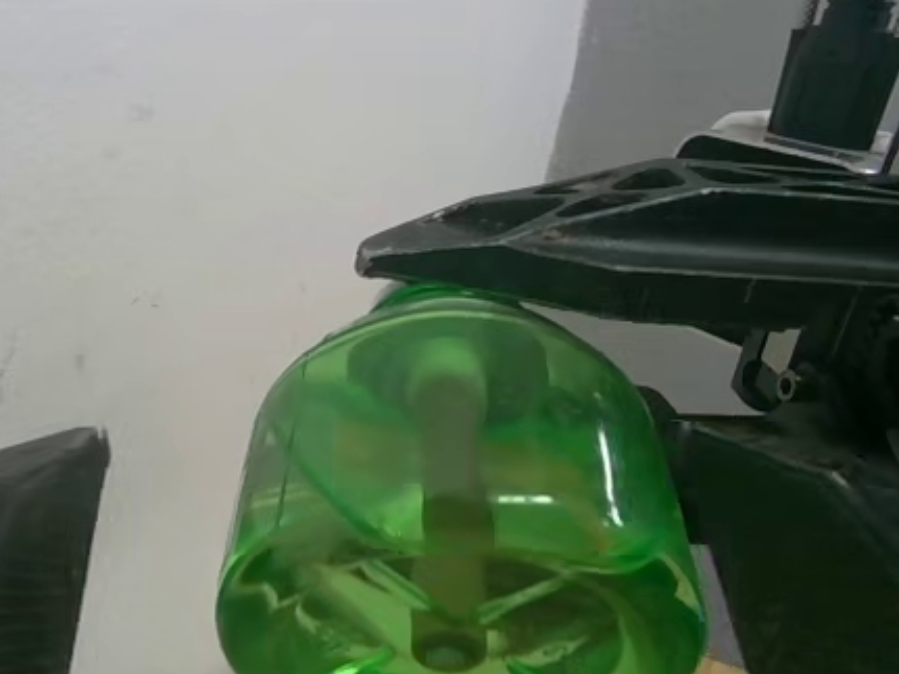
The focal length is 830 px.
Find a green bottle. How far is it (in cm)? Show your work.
Position in the image: (459, 576)
Edge pixels: (243, 483), (697, 583)
Size in pixels = √((697 - 243)² + (583 - 483)²) = 465 px
Real size ≈ 4.9 cm
Distance = focal length × real size / size in pixels = 830 × 4.9 / 465 = 8.7 cm
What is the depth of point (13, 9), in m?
0.214
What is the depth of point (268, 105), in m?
0.319
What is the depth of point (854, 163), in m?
0.140
